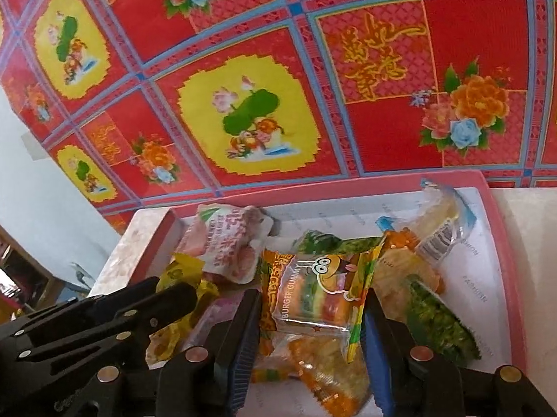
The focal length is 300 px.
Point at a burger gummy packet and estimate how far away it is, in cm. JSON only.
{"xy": [315, 295], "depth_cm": 11.2}
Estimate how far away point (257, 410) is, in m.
0.154
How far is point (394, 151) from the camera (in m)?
0.220
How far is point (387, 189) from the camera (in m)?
0.213
